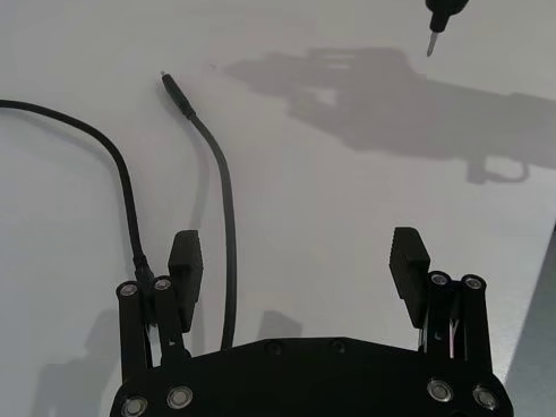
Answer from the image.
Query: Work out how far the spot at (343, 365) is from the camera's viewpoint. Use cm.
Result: About 11.2 cm
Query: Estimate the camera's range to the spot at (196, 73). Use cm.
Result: About 30.4 cm
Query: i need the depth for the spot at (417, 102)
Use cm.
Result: About 29.4 cm
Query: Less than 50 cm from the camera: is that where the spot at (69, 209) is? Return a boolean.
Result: True
